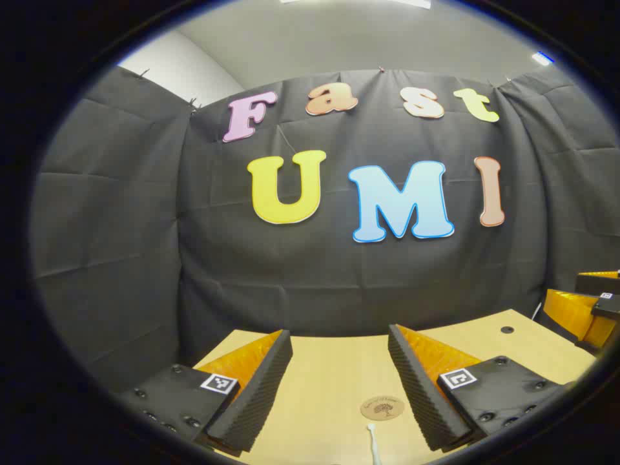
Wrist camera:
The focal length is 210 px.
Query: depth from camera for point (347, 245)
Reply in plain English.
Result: Somewhere near 707 mm.
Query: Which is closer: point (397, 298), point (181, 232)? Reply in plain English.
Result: Point (397, 298) is nearer.
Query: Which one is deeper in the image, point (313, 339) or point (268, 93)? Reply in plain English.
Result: point (268, 93)
